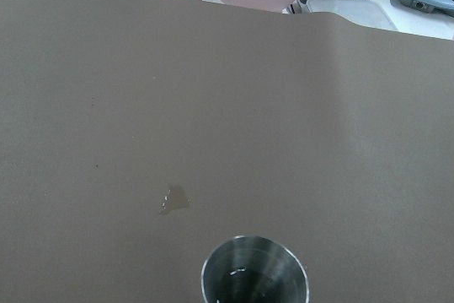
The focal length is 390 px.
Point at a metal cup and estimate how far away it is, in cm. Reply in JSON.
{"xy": [255, 282], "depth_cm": 19.9}
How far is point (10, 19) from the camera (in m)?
0.49
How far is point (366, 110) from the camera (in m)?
0.43
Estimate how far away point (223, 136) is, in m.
0.39
